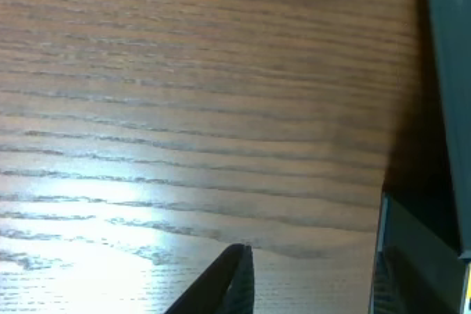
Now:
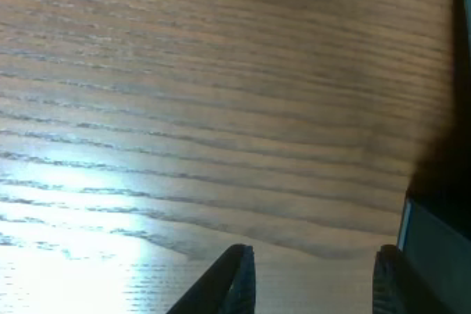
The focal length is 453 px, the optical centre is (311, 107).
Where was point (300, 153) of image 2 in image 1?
[263, 151]
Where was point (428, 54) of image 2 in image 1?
[394, 39]
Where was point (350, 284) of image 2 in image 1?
[329, 283]
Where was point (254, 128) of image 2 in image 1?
[211, 127]
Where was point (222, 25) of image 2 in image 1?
[168, 22]
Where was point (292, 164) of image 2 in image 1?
[255, 163]
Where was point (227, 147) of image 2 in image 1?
[183, 149]
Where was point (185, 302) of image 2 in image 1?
on the gripper
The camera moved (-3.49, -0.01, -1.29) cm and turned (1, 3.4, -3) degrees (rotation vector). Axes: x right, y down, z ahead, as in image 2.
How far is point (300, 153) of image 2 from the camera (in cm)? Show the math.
Same point in image 1: (263, 151)
Lens distortion: small
With the camera's turn undone = (263, 151) rotated by (-1, -3.4, 3) degrees = (233, 156)
Disparity in x = 233 - 300 = -67 px
Pixels from centre = 233 - 311 = -78 px
Depth = (focal length × move right - pixels from centre × move ahead) / disparity = (453 × (-3.49) - (-78) × (-1.29)) / (-67) = (-1580.97 - 100.62) / (-67) = -1681.59 / (-67) = 25.1 cm
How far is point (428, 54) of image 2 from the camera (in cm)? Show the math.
Same point in image 1: (394, 39)
Lens distortion: small
With the camera's turn undone = (394, 39) rotated by (-1, -3.4, 3) degrees = (370, 51)
Disparity in x = 370 - 428 = -58 px
Pixels from centre = 370 - 311 = 59 px
Depth = (focal length × move right - pixels from centre × move ahead) / disparity = (453 × (-3.49) - 59 × (-1.29)) / (-58) = (-1580.97 - (-76.11)) / (-58) = -1504.86 / (-58) = 25.9 cm
